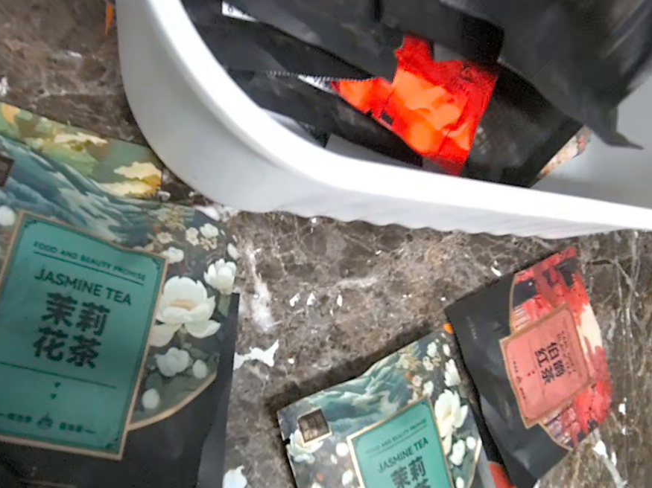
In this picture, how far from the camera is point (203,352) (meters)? 0.134 m
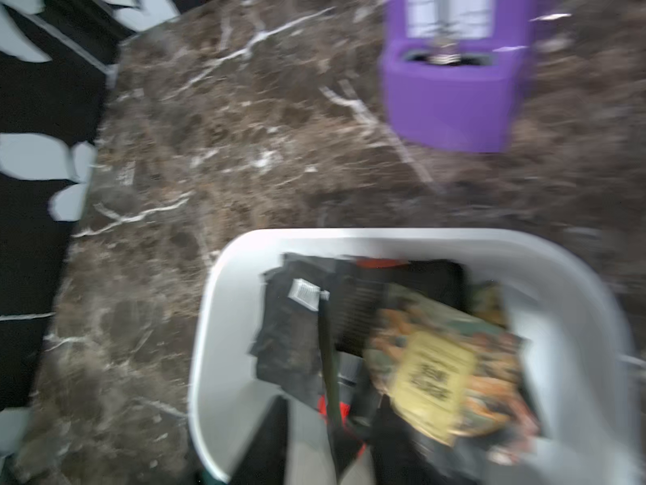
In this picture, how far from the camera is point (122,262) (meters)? 0.395 m
